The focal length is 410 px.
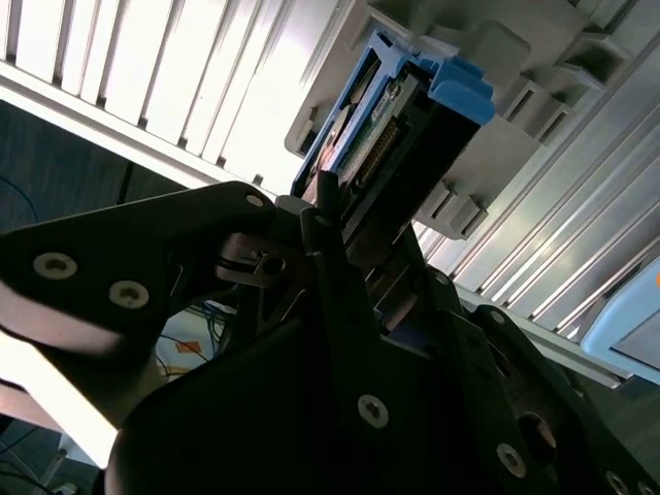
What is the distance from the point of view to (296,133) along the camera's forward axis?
0.374 m

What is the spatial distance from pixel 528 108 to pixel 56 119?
430 mm

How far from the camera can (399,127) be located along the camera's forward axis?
128 mm

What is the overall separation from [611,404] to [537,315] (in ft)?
5.945

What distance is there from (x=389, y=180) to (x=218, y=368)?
0.079m

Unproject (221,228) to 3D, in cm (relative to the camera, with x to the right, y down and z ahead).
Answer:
(-2.6, -0.4, 9.9)

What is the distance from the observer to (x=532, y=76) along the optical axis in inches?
13.35

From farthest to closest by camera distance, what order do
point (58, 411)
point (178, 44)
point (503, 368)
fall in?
point (178, 44), point (503, 368), point (58, 411)

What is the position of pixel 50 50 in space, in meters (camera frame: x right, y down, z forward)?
(-0.244, -0.170, 0.352)

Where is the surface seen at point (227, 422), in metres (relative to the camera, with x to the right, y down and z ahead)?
(-0.016, 0.027, 0.062)

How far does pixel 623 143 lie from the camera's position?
1.231ft

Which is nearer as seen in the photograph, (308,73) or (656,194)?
(308,73)

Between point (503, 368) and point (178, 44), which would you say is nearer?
point (503, 368)

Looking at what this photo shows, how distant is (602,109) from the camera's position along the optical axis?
0.360 m

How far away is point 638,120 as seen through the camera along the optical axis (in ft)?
1.193

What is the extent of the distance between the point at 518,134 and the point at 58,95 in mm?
421

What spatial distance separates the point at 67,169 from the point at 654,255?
1491 mm

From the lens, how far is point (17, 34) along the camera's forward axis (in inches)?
13.67

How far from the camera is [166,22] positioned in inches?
13.30

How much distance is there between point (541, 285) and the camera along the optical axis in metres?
0.461

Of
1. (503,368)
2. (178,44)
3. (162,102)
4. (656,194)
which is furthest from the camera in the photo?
(656,194)

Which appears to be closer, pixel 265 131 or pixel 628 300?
pixel 265 131

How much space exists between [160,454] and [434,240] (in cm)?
40.7
